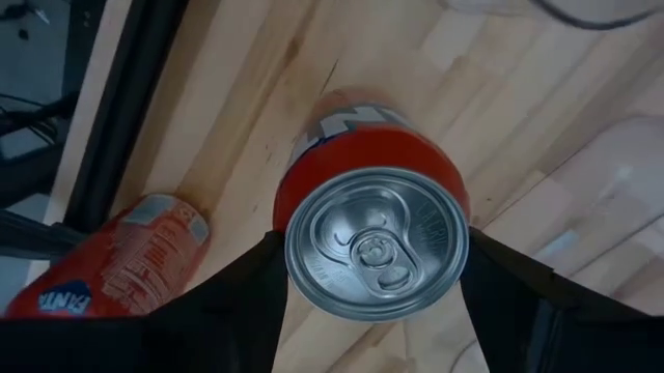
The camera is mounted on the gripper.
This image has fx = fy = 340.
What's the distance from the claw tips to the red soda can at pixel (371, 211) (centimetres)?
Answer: 1.8
